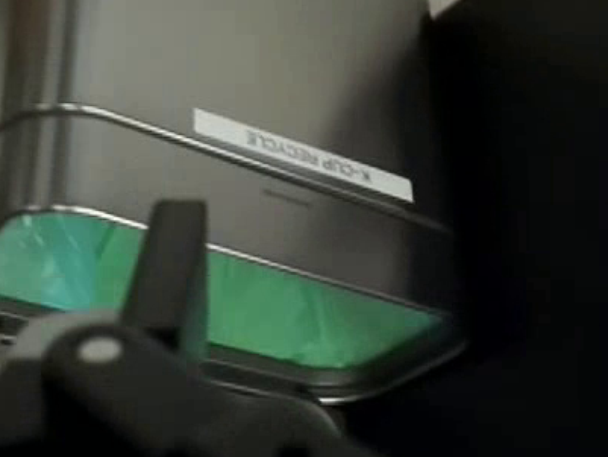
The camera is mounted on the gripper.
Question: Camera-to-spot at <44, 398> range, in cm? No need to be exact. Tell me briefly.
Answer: 11 cm from the camera.

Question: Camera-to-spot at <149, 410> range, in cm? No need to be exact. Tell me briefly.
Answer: 11 cm from the camera.

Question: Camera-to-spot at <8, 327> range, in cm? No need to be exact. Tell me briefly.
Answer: 51 cm from the camera.

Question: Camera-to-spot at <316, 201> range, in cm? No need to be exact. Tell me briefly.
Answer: 49 cm from the camera.

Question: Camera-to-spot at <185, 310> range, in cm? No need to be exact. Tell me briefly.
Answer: 13 cm from the camera.

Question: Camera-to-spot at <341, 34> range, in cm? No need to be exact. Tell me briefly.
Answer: 52 cm from the camera.

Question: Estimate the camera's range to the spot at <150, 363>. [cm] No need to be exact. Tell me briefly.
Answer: About 12 cm from the camera.

